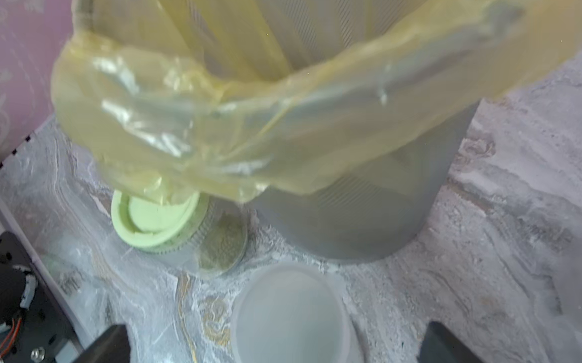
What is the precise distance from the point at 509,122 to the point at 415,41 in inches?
13.39

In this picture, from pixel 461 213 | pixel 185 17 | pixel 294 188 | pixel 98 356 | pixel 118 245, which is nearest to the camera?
pixel 98 356

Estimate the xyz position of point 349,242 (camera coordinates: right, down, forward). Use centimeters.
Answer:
(4.6, 4.3, 27.6)

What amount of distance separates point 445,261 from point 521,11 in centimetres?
26.9

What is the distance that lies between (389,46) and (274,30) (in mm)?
233

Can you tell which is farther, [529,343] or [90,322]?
[90,322]

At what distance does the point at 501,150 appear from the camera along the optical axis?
1.183ft

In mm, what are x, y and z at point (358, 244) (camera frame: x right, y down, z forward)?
(54, 46, 285)

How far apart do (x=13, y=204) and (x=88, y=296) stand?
0.734 feet

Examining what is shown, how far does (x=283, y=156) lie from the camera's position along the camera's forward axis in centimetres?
9.4

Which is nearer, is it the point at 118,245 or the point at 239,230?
the point at 239,230

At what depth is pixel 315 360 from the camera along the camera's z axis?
15.3 cm

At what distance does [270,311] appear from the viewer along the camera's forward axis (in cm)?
16.7

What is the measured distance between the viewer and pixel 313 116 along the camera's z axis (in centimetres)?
9.0

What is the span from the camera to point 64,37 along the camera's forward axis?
0.579 metres

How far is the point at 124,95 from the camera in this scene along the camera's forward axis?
0.092 m

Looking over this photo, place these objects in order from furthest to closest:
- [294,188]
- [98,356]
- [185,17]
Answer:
[185,17]
[294,188]
[98,356]

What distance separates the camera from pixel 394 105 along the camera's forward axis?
0.096 meters

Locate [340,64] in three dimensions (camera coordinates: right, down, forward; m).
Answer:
(0.014, -0.031, 0.095)

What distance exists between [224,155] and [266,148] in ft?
0.037

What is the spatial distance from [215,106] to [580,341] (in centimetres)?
34.0

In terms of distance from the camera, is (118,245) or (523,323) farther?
(118,245)

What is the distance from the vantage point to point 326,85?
0.092m
